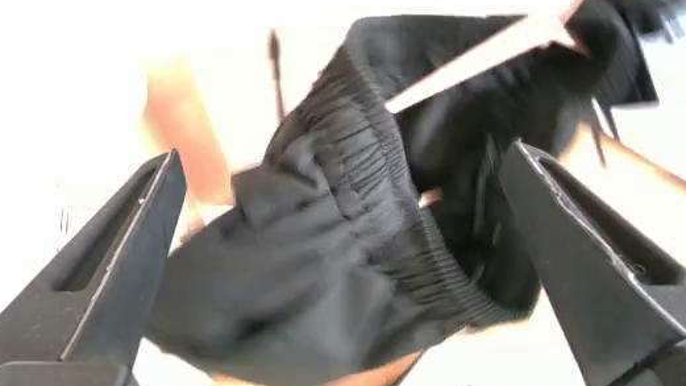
The z-distance from the camera to the point at (637,302) is 7.4 cm.
In this photo, of the point at (526,189) and the point at (610,223), the more distant one is the point at (526,189).
A string stretched from the point at (677,366) to the point at (637,302) would measure 1.0 cm.
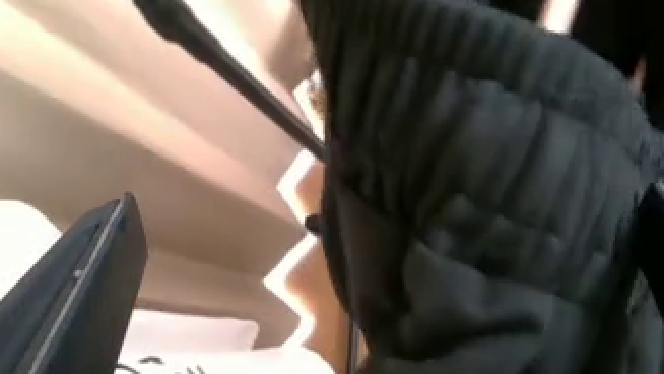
The z-distance from the camera to the point at (273,139) is 127.9 cm.
In this photo, of the point at (267,314) and the point at (157,350), the more distant one is the point at (267,314).
A string stretched from the point at (273,139) to the point at (256,179) would measure 9.3 cm.
